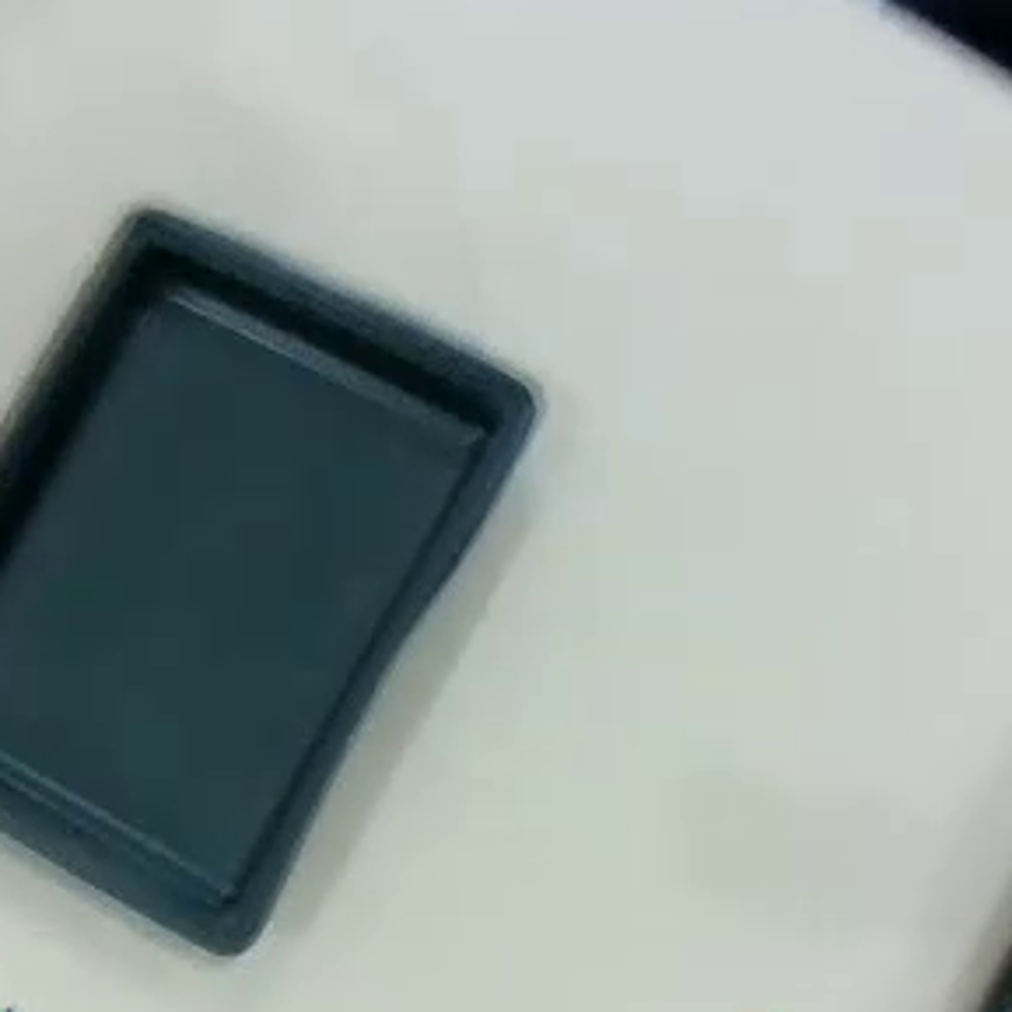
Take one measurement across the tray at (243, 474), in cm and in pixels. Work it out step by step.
Actual size: about 18.4 cm
Edges: (37, 849), (338, 295)
Size in pixels = sqrt((338 - 37)^2 + (849 - 295)^2) = 630 px
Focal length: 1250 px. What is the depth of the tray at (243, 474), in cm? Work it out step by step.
Distance from the camera = focal length * actual size / size in pixels = 1250 * 18.4 / 630 = 36.5 cm
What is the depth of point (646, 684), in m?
0.371
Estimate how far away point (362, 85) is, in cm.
39.4
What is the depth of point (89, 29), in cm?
40.1
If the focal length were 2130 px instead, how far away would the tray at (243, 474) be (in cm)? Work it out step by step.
Distance from the camera = focal length * actual size / size in pixels = 2130 * 18.4 / 630 = 62.2 cm
